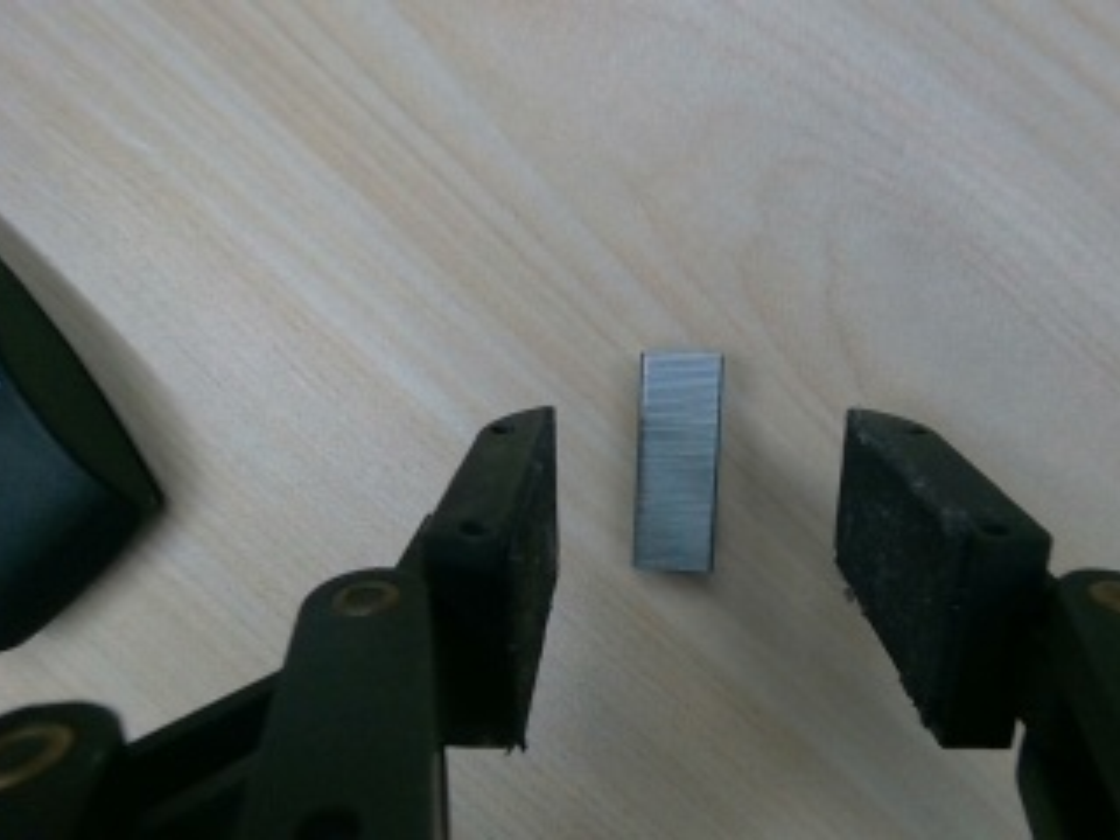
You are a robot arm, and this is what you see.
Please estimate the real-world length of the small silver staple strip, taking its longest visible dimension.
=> 34 millimeters
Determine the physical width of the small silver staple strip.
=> 12 millimeters
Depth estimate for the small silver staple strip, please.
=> 117 millimeters
